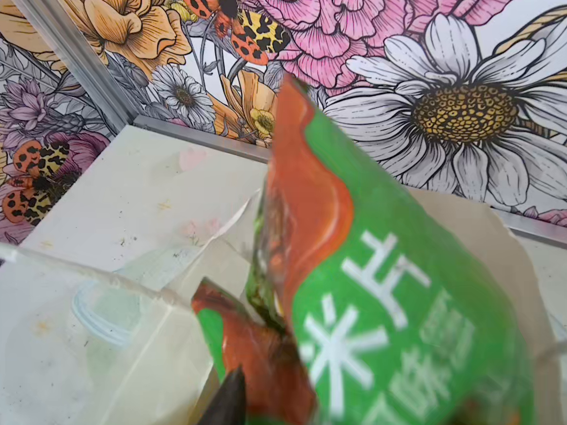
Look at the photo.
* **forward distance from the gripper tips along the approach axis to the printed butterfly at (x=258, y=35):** 380 millimetres
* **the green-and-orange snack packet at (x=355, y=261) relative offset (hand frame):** right by 11 millimetres, up by 47 millimetres, back by 7 millimetres
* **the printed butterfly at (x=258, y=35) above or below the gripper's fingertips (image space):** above
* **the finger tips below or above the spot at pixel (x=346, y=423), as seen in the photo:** above
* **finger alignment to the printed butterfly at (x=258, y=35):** left by 53 millimetres, up by 76 millimetres
